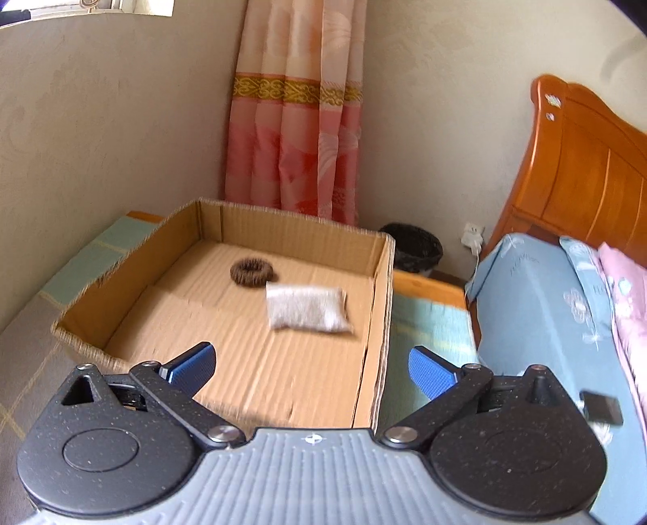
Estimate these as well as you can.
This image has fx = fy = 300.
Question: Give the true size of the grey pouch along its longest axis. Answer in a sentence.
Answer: Physically, the grey pouch is about 7.9 centimeters in length.

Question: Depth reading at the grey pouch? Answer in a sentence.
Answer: The camera is separated from the grey pouch by 29.0 centimeters.

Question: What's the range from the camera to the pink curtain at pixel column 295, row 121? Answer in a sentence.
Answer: Along the camera's viewing axis, the pink curtain is 66.5 centimeters out.

